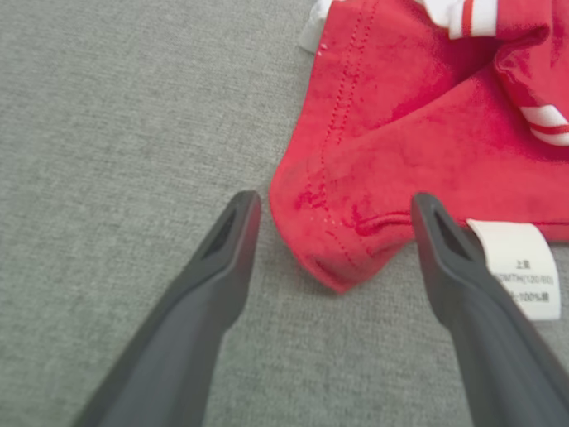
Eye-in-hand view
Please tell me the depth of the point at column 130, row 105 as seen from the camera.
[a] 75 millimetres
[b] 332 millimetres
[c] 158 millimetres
[c]
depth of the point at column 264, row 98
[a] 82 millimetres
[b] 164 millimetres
[b]
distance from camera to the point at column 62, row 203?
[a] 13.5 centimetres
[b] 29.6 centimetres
[a]
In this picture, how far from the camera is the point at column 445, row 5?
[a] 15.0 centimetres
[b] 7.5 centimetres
[a]
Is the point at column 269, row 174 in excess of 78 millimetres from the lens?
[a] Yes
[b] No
[a]
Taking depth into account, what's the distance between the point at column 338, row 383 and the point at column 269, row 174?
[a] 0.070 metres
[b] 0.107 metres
[a]
